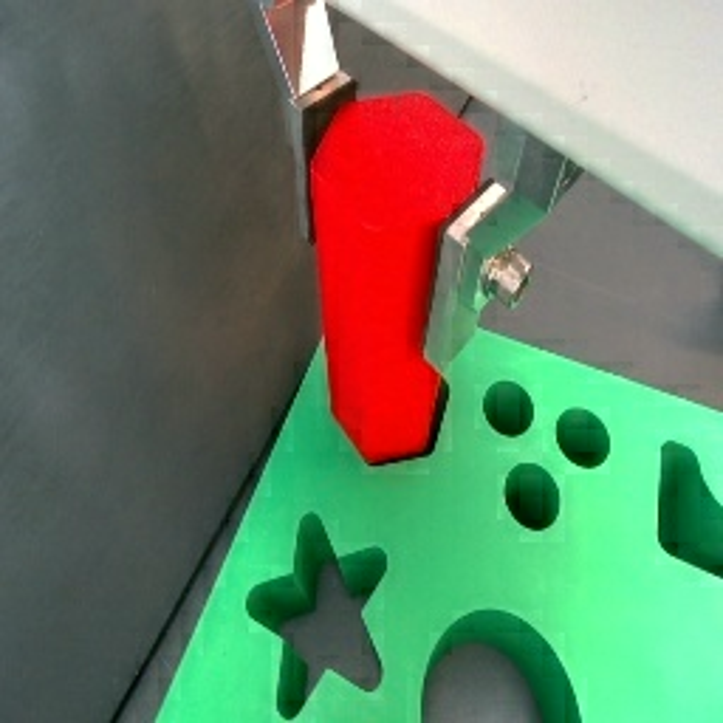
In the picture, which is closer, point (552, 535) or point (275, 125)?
point (552, 535)

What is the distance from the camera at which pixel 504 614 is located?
16.4cm

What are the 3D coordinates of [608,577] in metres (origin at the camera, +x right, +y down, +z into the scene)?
(0.095, 0.060, 0.164)

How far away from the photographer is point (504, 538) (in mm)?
174

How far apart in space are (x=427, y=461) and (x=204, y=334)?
12.8 cm

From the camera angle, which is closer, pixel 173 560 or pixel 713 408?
pixel 173 560

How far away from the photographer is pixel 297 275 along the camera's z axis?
0.272 metres

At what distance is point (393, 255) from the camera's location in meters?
0.116

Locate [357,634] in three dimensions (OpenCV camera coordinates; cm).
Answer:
(0.2, 9.6, 20.8)

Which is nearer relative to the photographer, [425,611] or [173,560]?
[425,611]

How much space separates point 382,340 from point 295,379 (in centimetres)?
13.6

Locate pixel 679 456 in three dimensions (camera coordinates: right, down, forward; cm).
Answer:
(13.9, 2.9, 18.7)

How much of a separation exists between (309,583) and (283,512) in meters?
0.035

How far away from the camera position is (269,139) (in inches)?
10.50

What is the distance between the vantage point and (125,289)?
8.47 inches

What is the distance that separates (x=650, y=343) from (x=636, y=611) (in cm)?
15.1

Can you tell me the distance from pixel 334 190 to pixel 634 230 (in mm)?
275

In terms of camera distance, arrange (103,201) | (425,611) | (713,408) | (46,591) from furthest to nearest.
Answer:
(713,408) → (103,201) → (46,591) → (425,611)

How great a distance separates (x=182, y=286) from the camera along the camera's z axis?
23.1 cm

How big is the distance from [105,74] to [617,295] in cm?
30.8

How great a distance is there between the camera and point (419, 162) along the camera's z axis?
0.402 feet

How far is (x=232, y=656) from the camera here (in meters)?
0.165

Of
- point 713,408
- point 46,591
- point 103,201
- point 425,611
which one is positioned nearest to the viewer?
point 425,611
